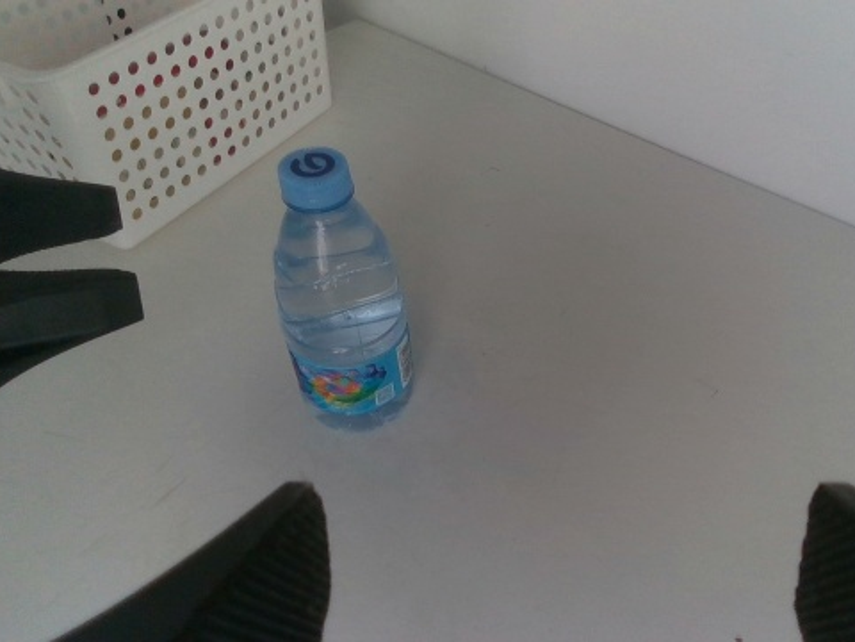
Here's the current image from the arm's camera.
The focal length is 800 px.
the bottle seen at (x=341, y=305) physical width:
60 millimetres
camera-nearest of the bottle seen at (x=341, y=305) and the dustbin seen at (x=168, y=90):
The bottle
